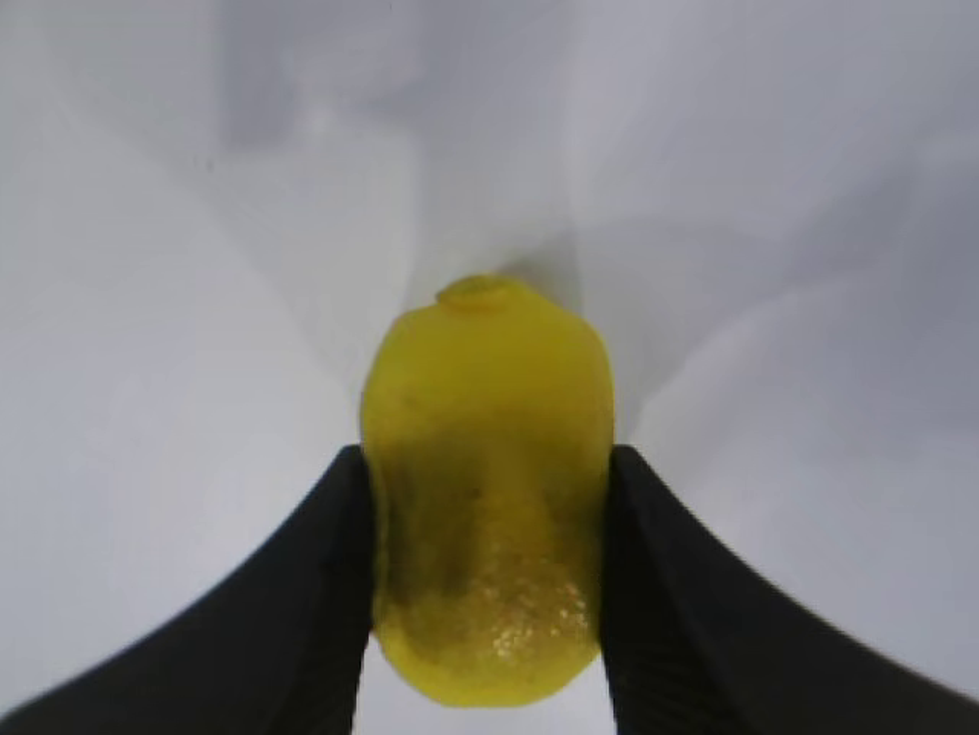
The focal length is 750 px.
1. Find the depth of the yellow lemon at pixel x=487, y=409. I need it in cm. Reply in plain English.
From the lens, the yellow lemon at pixel x=487, y=409 is about 10.1 centimeters away.
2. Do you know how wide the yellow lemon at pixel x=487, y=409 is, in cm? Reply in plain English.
A gripper closing on the yellow lemon at pixel x=487, y=409 needs an opening of about 3.2 centimeters.
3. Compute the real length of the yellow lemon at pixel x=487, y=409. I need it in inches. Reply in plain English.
The overall length of the yellow lemon at pixel x=487, y=409 works out to 2.3 inches.
